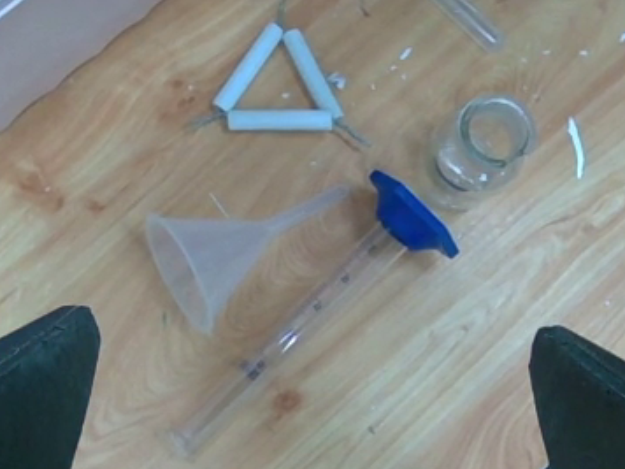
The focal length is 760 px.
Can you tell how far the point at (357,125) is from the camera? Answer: About 16 in from the camera.
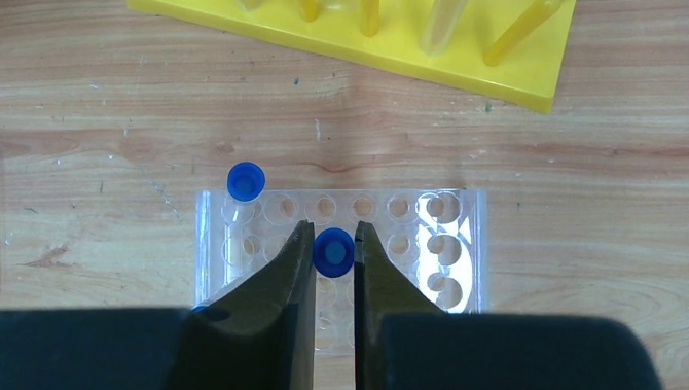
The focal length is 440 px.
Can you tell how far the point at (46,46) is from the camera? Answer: About 10 in from the camera.
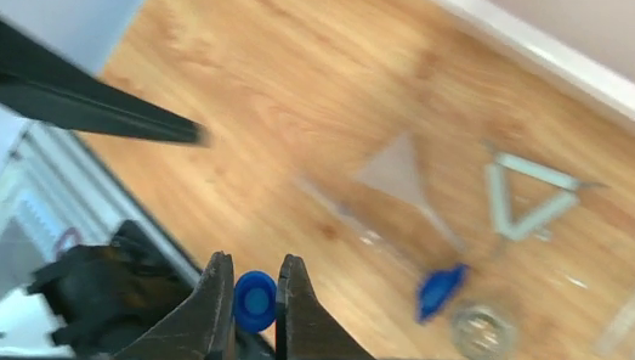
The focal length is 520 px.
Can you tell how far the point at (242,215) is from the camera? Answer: About 20 in from the camera.
